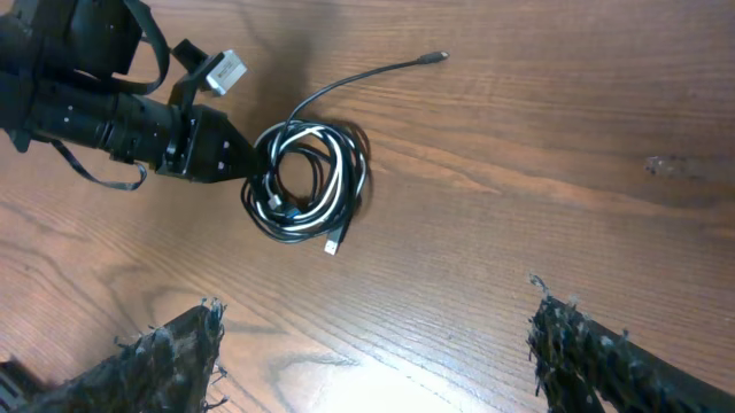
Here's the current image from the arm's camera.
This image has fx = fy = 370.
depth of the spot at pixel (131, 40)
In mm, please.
284 mm.
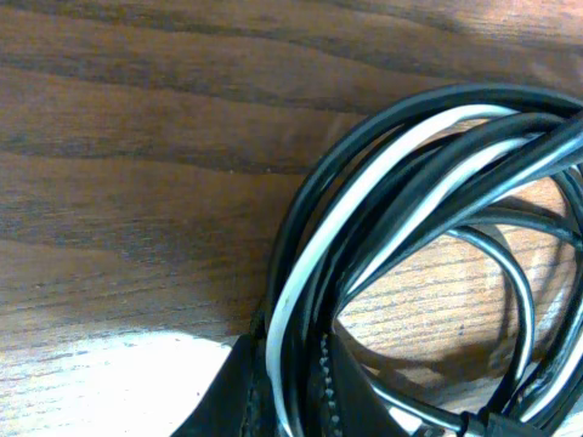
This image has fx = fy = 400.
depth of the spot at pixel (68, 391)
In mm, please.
90 mm.
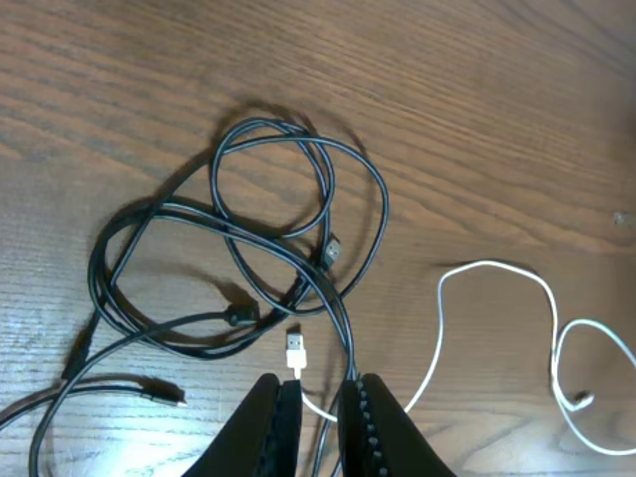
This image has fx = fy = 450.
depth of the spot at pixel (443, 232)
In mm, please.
392 mm.
